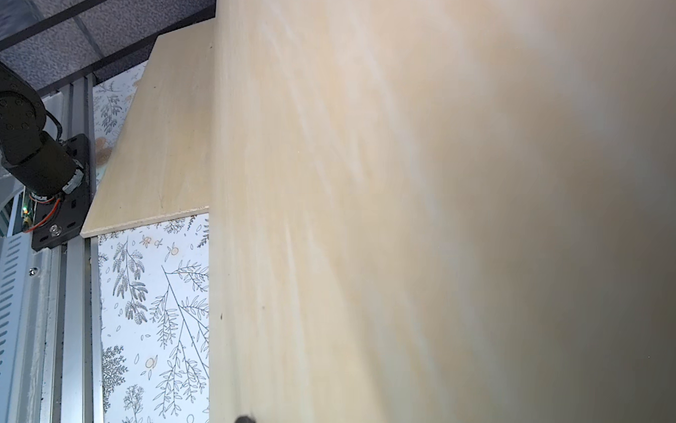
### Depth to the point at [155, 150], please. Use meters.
About 0.426 m.

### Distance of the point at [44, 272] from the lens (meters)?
About 0.333 m.

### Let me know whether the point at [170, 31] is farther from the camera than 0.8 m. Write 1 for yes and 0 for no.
0

